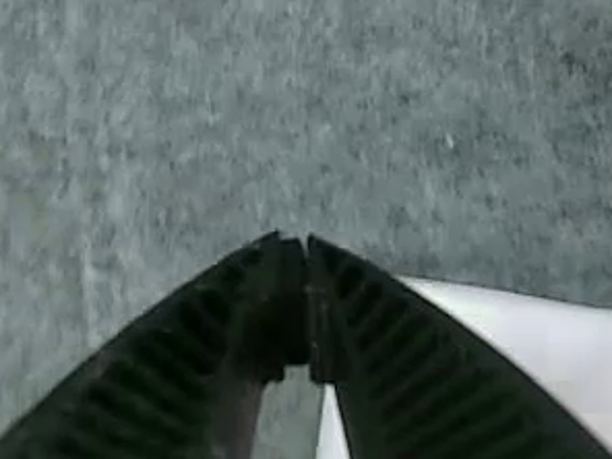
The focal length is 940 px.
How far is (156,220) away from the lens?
8.64 inches

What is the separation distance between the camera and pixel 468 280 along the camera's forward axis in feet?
0.752

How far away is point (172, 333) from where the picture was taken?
11.5 cm

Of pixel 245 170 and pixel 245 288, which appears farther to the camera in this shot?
pixel 245 170

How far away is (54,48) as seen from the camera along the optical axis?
21.1cm

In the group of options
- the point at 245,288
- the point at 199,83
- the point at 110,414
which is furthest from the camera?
the point at 199,83

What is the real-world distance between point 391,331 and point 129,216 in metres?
0.114

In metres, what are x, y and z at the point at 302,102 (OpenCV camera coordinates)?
(-0.001, -0.030, 0.219)

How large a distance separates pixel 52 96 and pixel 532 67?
0.367 feet

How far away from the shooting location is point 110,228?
21.9cm

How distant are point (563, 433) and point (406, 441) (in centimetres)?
1.6

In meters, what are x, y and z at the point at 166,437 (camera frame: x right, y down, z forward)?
(-0.014, 0.021, 0.100)

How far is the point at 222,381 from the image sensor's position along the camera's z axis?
109 mm

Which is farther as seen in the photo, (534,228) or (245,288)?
(534,228)

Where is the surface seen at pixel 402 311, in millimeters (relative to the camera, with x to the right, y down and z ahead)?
(12, 10, 122)

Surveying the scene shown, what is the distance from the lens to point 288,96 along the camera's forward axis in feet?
0.715

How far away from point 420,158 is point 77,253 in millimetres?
82

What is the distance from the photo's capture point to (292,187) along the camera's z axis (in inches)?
8.72

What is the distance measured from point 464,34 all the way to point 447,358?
0.126 metres

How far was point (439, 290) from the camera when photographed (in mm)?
220

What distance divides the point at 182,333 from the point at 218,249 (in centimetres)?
10.7

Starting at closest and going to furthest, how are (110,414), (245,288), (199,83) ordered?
(110,414) → (245,288) → (199,83)

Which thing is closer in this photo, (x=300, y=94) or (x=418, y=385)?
(x=418, y=385)
